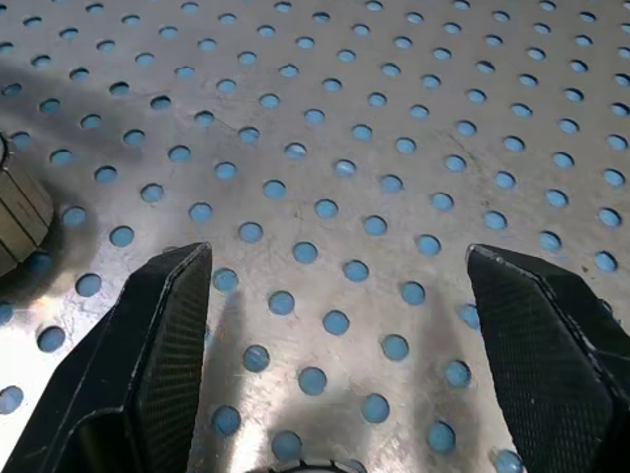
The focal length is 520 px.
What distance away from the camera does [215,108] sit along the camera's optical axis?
158 millimetres

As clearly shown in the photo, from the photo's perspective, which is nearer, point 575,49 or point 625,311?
point 625,311

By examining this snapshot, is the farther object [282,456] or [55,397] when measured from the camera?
[282,456]

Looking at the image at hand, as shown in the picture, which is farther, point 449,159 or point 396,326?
point 449,159

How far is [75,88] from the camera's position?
157 millimetres

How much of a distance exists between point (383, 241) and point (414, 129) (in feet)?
0.14

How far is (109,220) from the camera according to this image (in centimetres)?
13.6

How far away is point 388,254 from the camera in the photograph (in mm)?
138

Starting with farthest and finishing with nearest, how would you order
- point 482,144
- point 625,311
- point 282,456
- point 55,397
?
1. point 482,144
2. point 625,311
3. point 282,456
4. point 55,397

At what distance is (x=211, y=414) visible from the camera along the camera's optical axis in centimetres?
11.4

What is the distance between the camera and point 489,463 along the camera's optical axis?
0.380 feet

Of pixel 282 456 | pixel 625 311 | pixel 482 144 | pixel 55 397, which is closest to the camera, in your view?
pixel 55 397

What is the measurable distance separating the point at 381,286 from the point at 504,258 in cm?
4.4

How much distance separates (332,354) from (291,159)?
0.06 meters

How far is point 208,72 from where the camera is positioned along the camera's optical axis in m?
0.17

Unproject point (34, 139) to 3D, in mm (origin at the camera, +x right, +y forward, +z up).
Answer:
(-83, 147, 29)

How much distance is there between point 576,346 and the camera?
0.226 ft

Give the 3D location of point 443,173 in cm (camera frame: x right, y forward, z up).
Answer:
(3.8, 15.4, 1.9)

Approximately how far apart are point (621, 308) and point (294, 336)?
0.09m

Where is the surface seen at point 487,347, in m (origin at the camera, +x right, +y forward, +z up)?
(0.033, 0.101, -0.021)

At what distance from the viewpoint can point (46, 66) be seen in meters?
0.16

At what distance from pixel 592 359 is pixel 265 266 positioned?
8.2 centimetres

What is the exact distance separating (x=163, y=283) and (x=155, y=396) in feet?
0.06
